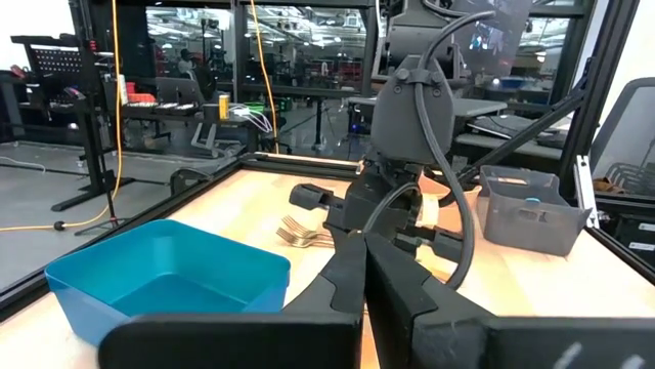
If the goal is to get the blue container at 167,268 farther from the photo's vertical midline, should I tap its right or left side? -> right
Nudging the blue container at 167,268 so it sits nearer the image's vertical centre line means moving it which way, right or left? -> right
